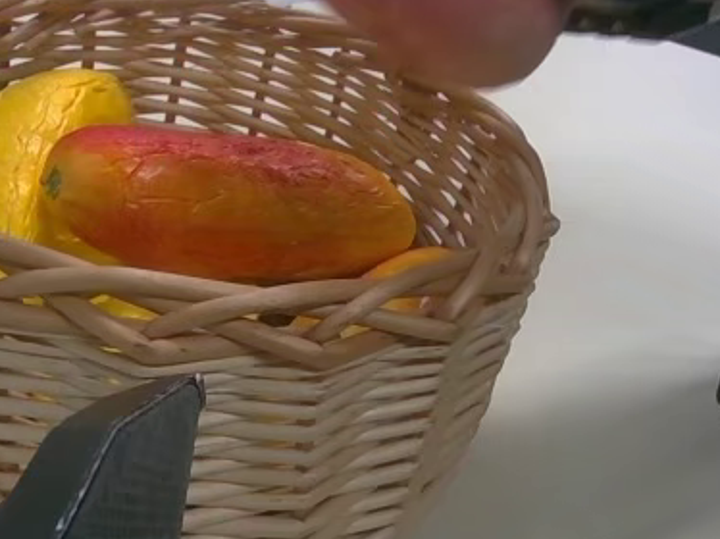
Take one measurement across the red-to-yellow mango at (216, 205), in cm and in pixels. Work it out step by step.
Physical size ~ 11.2 cm
Edges: (44, 188), (415, 226)
Size in the image = sqrt((415 - 44)**2 + (226 - 188)**2) = 373 px
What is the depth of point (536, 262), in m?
0.193
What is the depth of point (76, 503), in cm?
6.5
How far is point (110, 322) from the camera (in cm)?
14.1
